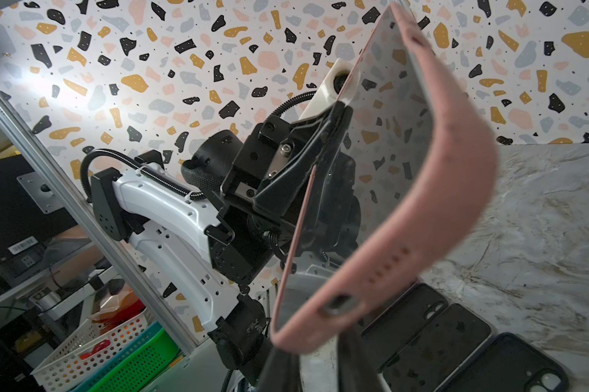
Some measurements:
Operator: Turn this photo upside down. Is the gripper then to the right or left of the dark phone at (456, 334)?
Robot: right
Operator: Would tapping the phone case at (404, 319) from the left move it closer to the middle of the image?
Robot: no
